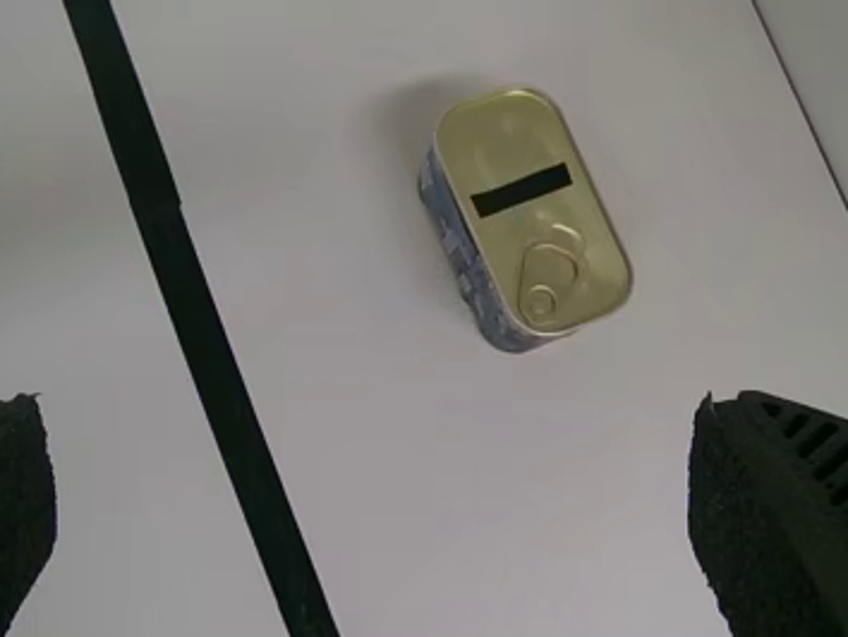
Depth estimate for the tin near [528, 214], please. A rough figure will do.
Answer: 371 mm
Okay, and how long is the tin near [528, 214]? A rough figure will do.
Answer: 102 mm
Exceeds 90 mm in width: the tin near [528, 214]?
Answer: nope
